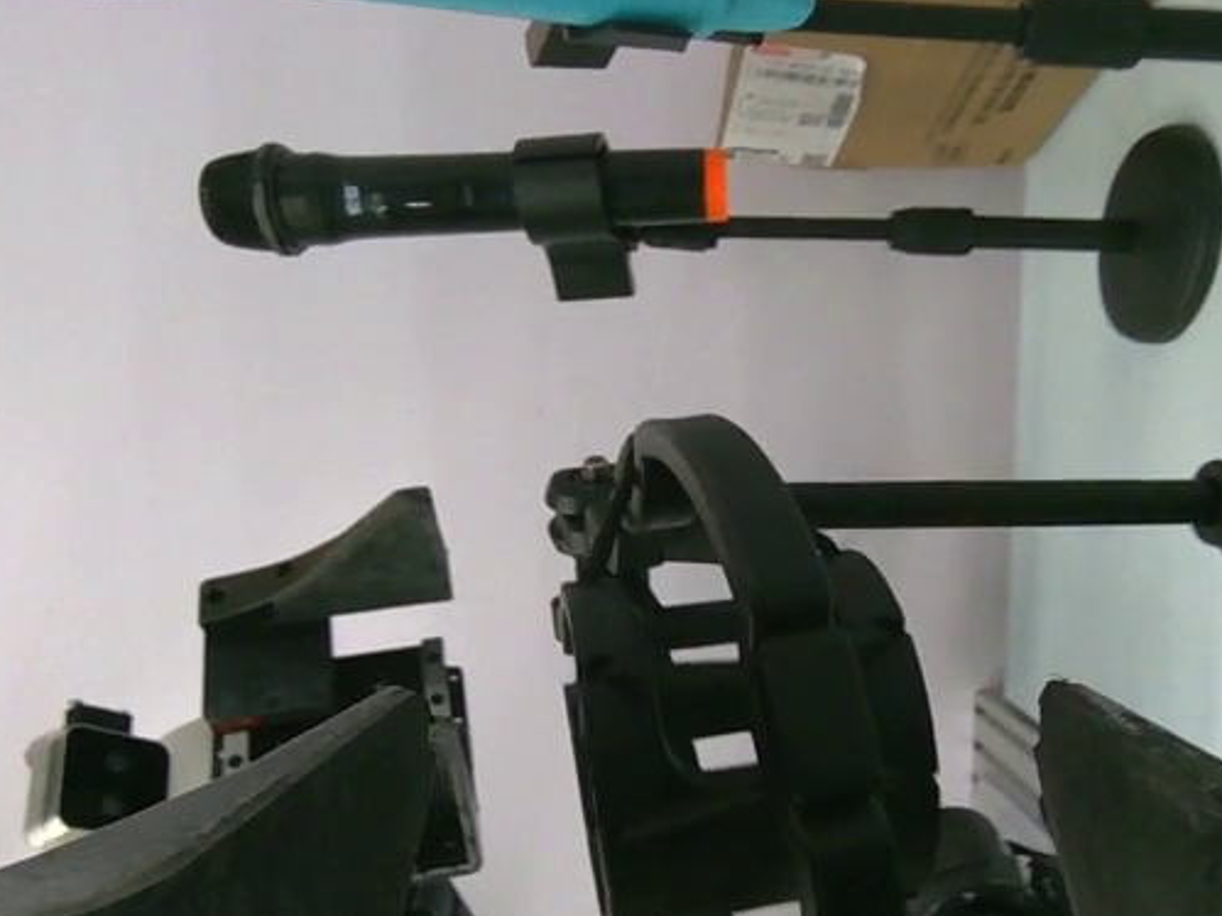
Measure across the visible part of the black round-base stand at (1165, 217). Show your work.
Physical size ≈ 10.5 cm
Opposite edges: (1152, 344), (1175, 127)
Apparent size = √((1175 − 1152)² + (344 − 127)²) = 218 px
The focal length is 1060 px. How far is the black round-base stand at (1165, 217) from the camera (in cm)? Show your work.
Distance from the camera = focal length × physical size / apparent size = 1060 × 10.5 / 218 = 51.1 cm
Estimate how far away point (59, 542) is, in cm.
77.0
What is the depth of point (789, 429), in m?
0.818
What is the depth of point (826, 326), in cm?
81.0
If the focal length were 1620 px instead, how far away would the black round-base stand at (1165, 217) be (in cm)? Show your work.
Distance from the camera = focal length × physical size / apparent size = 1620 × 10.5 / 218 = 78.0 cm
